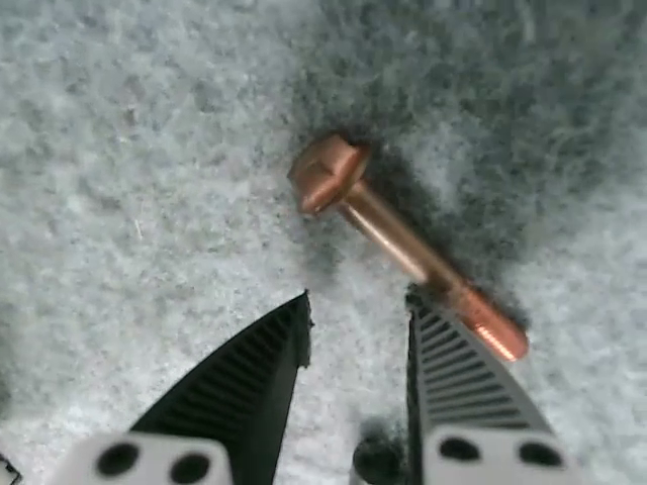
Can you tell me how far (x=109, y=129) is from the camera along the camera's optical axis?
10.3 cm

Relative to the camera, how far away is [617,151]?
0.281 ft

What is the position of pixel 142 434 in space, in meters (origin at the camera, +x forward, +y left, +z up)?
(0.077, 0.030, -0.032)

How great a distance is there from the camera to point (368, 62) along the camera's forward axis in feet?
0.282

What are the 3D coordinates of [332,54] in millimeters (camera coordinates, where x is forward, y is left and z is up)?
(87, -2, 36)

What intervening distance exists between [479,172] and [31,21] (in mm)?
97

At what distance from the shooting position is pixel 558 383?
0.115 m

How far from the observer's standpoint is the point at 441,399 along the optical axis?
0.286 feet

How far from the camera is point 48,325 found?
141mm

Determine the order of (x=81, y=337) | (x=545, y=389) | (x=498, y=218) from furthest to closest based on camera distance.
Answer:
(x=81, y=337) → (x=545, y=389) → (x=498, y=218)

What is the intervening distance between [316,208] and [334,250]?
0.52 inches

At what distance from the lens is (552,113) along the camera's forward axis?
3.33 inches

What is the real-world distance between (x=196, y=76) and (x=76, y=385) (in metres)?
0.117

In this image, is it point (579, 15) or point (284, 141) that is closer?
point (579, 15)

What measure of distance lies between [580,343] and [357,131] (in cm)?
7.3

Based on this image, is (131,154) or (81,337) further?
(81,337)

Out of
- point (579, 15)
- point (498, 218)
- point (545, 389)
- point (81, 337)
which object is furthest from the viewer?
point (81, 337)

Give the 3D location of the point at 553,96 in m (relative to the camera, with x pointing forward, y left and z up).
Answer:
(0.083, -0.042, 0.027)

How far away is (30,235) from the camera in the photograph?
124 millimetres

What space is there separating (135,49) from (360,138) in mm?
49

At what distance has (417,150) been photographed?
0.092 metres

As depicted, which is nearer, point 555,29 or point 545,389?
point 555,29

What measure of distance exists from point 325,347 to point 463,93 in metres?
0.072
